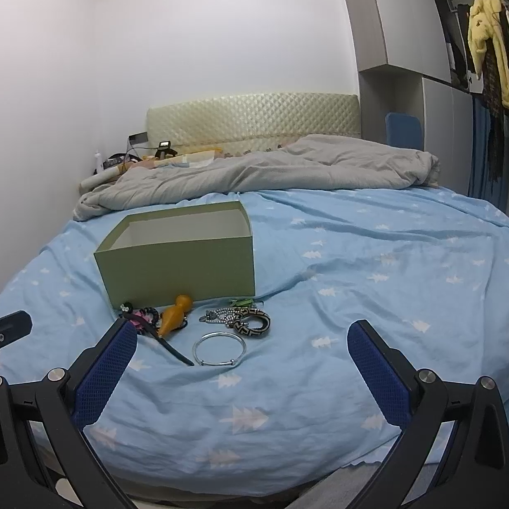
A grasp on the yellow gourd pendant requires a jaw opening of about 3.4 cm.
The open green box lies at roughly 35.5 cm from the camera.
